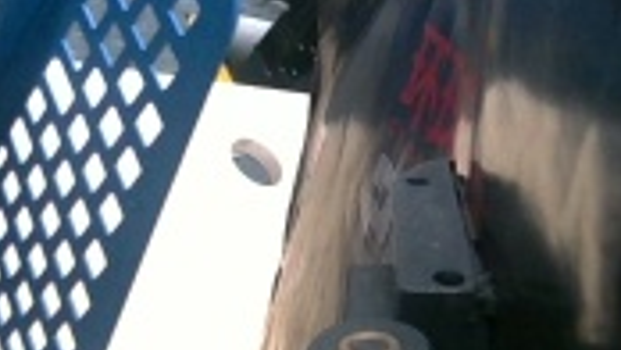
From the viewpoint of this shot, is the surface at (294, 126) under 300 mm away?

No.

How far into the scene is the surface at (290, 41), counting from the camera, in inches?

Roughly 71.9 in.

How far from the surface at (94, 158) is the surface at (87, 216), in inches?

roughly 1.0 in

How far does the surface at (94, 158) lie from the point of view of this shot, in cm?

That's 28.8 cm.

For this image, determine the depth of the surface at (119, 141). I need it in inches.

Depth: 10.7 in.

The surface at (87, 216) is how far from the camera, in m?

Estimated at 0.300 m.

